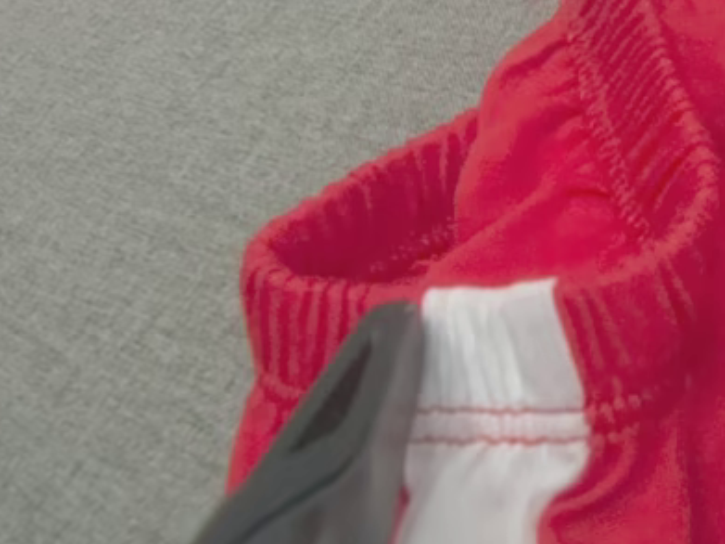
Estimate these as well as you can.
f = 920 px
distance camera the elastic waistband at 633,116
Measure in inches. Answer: 4 in
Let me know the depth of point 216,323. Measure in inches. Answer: 6 in
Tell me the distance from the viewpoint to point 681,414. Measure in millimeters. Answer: 98 mm
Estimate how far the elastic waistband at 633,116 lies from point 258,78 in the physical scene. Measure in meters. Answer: 0.10 m
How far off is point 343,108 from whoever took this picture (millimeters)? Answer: 171 mm
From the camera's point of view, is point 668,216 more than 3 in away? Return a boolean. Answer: true
